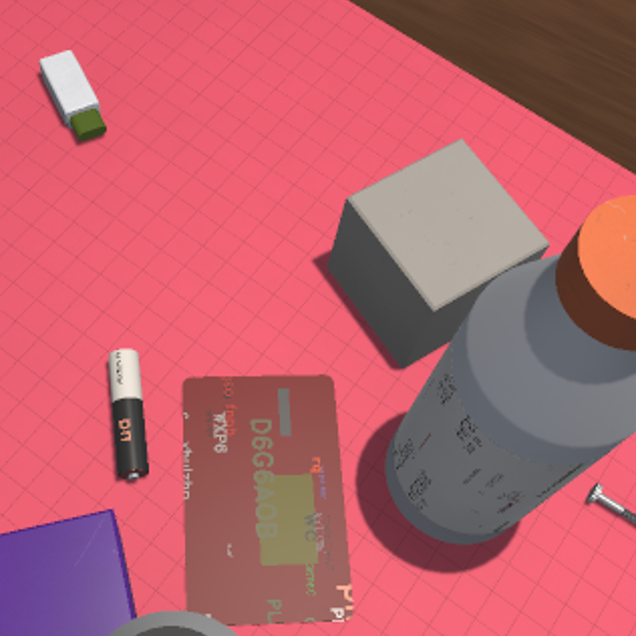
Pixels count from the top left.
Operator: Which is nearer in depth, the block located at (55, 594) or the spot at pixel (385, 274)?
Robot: Between the block located at (55, 594) and the spot at pixel (385, 274), the one closer to the camera is the block located at (55, 594).
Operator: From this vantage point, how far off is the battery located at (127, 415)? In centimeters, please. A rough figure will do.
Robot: Seen from the camera, the battery located at (127, 415) lies at a depth of 31 centimeters.
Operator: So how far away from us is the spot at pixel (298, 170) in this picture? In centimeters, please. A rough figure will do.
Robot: The spot at pixel (298, 170) lies at roughly 38 centimeters from the camera.
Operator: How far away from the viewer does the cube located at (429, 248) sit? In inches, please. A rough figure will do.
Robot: Looking through the camera, the cube located at (429, 248) is about 12 inches away.
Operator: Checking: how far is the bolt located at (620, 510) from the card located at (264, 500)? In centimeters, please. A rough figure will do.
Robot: The real-world distance between the bolt located at (620, 510) and the card located at (264, 500) is approximately 12 centimeters.
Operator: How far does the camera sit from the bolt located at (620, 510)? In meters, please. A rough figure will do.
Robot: The camera is separated from the bolt located at (620, 510) by 0.33 meters.
